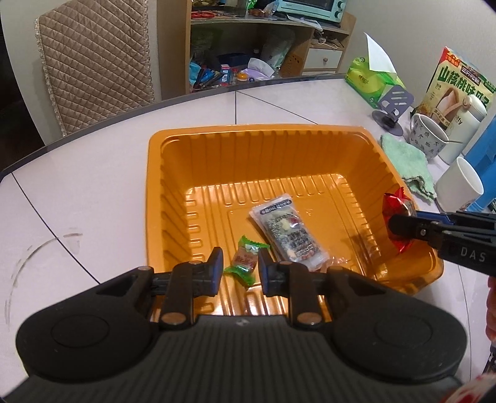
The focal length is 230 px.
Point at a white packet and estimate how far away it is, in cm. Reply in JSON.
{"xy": [278, 217], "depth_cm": 22.9}
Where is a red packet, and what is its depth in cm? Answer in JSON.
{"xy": [396, 203], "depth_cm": 17.8}
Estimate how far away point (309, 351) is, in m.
0.046
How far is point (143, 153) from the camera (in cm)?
29.1
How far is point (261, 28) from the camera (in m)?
1.043
